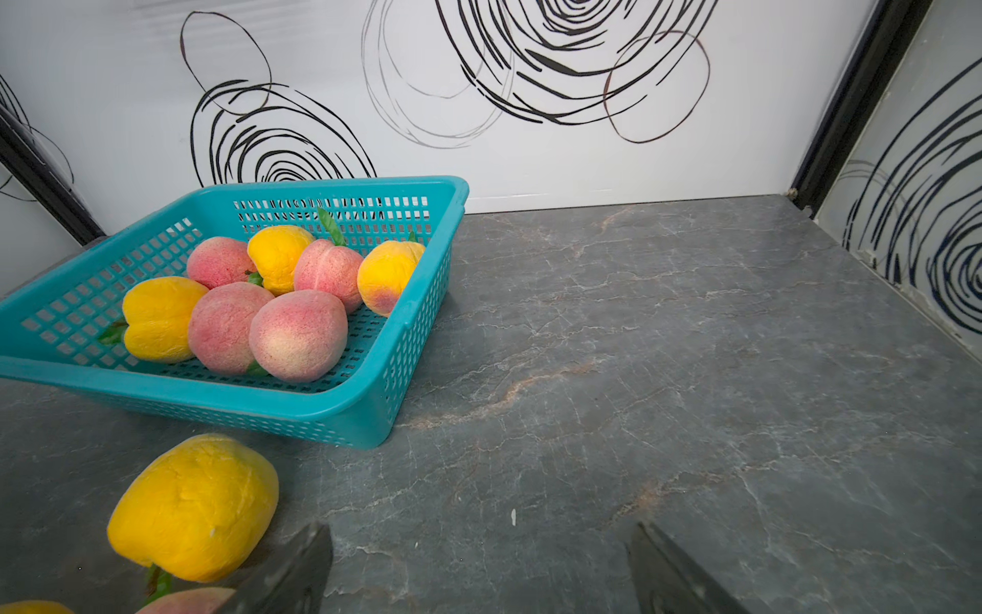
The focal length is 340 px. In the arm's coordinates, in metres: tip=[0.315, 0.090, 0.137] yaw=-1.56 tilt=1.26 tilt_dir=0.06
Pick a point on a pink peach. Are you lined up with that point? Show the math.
Pink peach: at (325, 271)
Where the gripper would land, going straight down: (527, 593)
Gap right in the image ≈ -0.173 m
Gap up in the image ≈ 0.224 m
Image right, in the arm's axes = (cos(yaw), sin(yaw)) = (cos(-1.56), sin(-1.56)) = (0.011, -1.000)
Image up, in the arm's axes = (-sin(yaw), cos(yaw)) = (1.000, 0.011)
Move = gap right × image right + gap up × image up = -0.173 × (0.011, -1.000) + 0.224 × (1.000, 0.011) = (0.222, 0.175) m
New position = tip + move = (0.315, 0.090) + (0.222, 0.175) = (0.537, 0.265) m
Length of the move = √(0.222² + 0.175²) = 0.283 m
Lined up (within 0.02 m)? 0.283 ≥ 0.02, so no
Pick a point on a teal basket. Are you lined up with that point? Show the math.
Teal basket: at (151, 385)
Where the gripper would land, going straight down: (527, 593)
Gap right in the image ≈ -0.196 m
Gap up in the image ≈ 0.073 m
Image right, in the arm's axes = (cos(yaw), sin(yaw)) = (cos(-1.56), sin(-1.56)) = (0.011, -1.000)
Image up, in the arm's axes = (-sin(yaw), cos(yaw)) = (1.000, 0.011)
Move = gap right × image right + gap up × image up = -0.196 × (0.011, -1.000) + 0.073 × (1.000, 0.011) = (0.071, 0.197) m
New position = tip + move = (0.315, 0.090) + (0.071, 0.197) = (0.386, 0.287) m
Length of the move = √(0.071² + 0.197²) = 0.209 m
Lined up (within 0.02 m)? 0.209 ≥ 0.02, so no
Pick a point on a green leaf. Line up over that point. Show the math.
Green leaf: at (325, 216)
Where the gripper would land, going straight down: (527, 593)
Gap right in the image ≈ -0.176 m
Gap up in the image ≈ 0.274 m
Image right, in the arm's axes = (cos(yaw), sin(yaw)) = (cos(-1.56), sin(-1.56)) = (0.011, -1.000)
Image up, in the arm's axes = (-sin(yaw), cos(yaw)) = (1.000, 0.011)
Move = gap right × image right + gap up × image up = -0.176 × (0.011, -1.000) + 0.274 × (1.000, 0.011) = (0.272, 0.179) m
New position = tip + move = (0.315, 0.090) + (0.272, 0.179) = (0.587, 0.269) m
Length of the move = √(0.272² + 0.179²) = 0.326 m
Lined up before moving (within 0.02 m)? 0.326 ≥ 0.02, so no
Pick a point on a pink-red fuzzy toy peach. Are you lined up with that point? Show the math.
Pink-red fuzzy toy peach: at (298, 333)
Where the gripper would land, going straight down: (527, 593)
Gap right in the image ≈ -0.164 m
Gap up in the image ≈ 0.145 m
Image right, in the arm's axes = (cos(yaw), sin(yaw)) = (cos(-1.56), sin(-1.56)) = (0.011, -1.000)
Image up, in the arm's axes = (-sin(yaw), cos(yaw)) = (1.000, 0.011)
Move = gap right × image right + gap up × image up = -0.164 × (0.011, -1.000) + 0.145 × (1.000, 0.011) = (0.143, 0.166) m
New position = tip + move = (0.315, 0.090) + (0.143, 0.166) = (0.458, 0.256) m
Length of the move = √(0.143² + 0.166²) = 0.219 m
Lined up (within 0.02 m)? 0.219 ≥ 0.02, so no
